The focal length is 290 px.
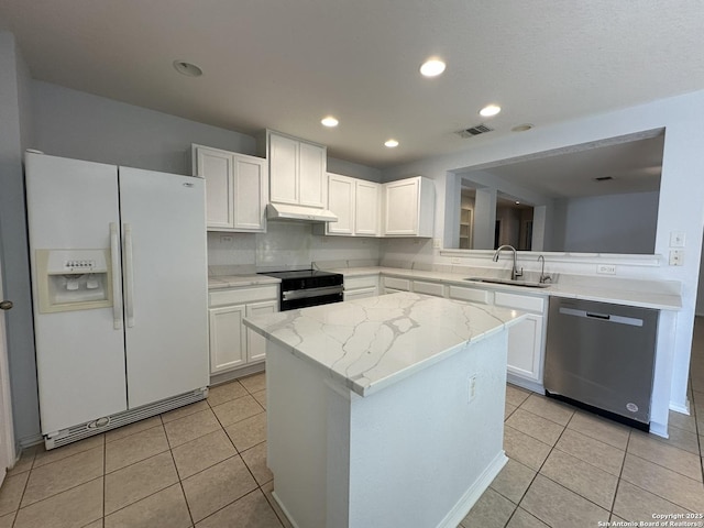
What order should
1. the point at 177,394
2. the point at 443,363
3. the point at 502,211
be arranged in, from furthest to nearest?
the point at 502,211, the point at 177,394, the point at 443,363

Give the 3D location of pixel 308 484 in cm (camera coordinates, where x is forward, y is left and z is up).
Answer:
(118, 18, -90)

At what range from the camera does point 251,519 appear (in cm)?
133

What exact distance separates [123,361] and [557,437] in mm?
2947

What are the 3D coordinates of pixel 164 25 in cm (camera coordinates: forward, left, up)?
(152, 99, 126)

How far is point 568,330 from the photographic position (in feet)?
7.36

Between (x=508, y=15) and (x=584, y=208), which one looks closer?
(x=508, y=15)

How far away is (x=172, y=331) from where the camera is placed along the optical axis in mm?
2123

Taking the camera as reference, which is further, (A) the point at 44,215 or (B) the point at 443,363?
(A) the point at 44,215

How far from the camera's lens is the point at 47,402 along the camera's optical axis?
1720 mm

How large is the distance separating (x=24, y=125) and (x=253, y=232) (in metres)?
1.67

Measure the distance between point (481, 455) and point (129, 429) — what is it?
7.39 feet

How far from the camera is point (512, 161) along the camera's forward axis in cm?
312

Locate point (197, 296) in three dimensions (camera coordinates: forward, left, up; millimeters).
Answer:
(2225, 1190, -250)

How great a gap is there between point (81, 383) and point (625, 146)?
16.9ft

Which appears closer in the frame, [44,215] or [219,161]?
[44,215]

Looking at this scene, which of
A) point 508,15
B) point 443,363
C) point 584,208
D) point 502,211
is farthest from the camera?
point 502,211

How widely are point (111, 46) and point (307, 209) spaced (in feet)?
6.34

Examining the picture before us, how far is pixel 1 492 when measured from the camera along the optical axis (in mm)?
1458

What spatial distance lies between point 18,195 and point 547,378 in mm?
3861

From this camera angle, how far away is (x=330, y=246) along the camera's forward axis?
396 centimetres

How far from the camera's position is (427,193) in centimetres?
374

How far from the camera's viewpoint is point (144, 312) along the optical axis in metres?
2.00
